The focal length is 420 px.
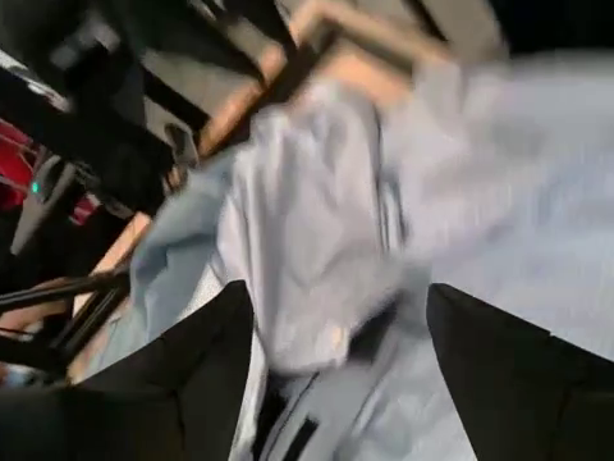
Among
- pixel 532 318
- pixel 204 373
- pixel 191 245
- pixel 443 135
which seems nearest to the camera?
pixel 204 373

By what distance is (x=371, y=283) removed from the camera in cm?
27.3

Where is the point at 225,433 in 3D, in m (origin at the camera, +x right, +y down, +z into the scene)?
(-0.016, 0.039, 0.079)

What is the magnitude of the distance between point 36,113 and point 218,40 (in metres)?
0.383

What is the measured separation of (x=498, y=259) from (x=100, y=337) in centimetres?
69.2

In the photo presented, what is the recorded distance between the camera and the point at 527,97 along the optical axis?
0.229m

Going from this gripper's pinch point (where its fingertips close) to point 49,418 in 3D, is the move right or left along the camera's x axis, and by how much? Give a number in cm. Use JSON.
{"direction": "left", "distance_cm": 3.2}

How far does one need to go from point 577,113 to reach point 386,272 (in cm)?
13.7

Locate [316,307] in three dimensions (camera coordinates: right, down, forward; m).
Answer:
(0.007, 0.054, 0.291)

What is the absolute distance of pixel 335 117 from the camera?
318mm

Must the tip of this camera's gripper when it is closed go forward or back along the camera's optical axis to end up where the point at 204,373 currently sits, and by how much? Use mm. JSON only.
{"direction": "back", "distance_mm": 45}

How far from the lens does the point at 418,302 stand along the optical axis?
25.3 centimetres

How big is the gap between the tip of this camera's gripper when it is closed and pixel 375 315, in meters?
0.169

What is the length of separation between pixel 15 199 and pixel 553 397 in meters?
2.603

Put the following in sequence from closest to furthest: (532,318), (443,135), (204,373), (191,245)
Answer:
(204,373)
(532,318)
(443,135)
(191,245)

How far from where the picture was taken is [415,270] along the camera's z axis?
0.854 feet

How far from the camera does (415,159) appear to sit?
27.9cm

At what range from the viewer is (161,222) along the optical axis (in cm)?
43.4

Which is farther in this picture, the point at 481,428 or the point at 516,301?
the point at 516,301

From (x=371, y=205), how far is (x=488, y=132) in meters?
0.087

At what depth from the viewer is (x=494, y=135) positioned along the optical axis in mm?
241

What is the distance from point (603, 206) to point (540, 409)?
0.515 feet

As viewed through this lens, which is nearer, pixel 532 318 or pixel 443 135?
pixel 532 318

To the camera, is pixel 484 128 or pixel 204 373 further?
pixel 484 128

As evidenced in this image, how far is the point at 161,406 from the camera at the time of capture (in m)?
0.050

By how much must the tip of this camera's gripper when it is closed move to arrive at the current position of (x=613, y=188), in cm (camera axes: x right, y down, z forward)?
(12.6, -3.7, 7.2)

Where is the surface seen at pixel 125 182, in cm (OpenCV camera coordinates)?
(-26.3, -7.0, 59.7)
